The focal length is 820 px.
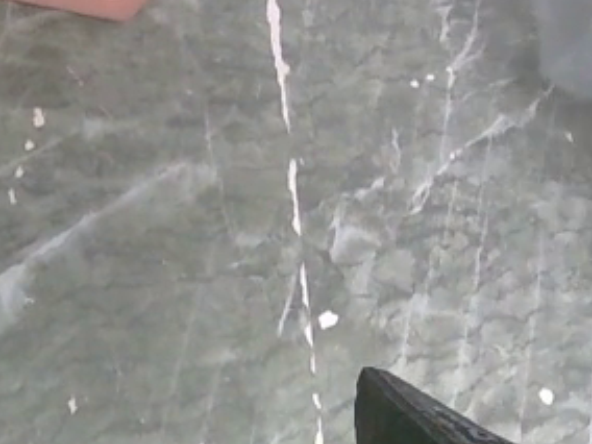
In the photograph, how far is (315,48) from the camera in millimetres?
349

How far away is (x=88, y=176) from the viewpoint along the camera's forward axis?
0.901 ft

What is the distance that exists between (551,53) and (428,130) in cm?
9.2

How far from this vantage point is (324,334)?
308mm

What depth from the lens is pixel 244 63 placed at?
32.6cm

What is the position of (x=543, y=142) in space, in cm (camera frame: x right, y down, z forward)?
(11.3, -3.6, 40.8)

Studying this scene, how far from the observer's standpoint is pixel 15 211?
25.6cm

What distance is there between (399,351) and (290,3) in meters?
0.149

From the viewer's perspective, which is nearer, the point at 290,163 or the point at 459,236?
the point at 290,163

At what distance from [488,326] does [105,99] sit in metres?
0.184

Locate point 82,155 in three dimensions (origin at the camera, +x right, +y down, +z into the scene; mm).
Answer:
(-73, -23, 276)

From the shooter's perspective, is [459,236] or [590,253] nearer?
[459,236]

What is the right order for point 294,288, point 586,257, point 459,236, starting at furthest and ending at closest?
point 586,257
point 459,236
point 294,288

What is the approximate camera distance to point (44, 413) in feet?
0.793

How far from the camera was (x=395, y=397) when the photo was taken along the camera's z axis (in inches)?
5.11

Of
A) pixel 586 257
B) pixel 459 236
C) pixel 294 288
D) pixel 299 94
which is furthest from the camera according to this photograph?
pixel 586 257

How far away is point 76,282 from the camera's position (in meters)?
0.261

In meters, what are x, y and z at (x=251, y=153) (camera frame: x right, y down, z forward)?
(-0.018, -0.026, 0.315)

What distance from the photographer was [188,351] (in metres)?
0.275

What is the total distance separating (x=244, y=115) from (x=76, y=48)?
6.9 centimetres

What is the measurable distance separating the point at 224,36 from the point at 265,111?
34mm

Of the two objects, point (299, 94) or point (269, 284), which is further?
point (299, 94)

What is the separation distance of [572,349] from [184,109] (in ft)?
0.663
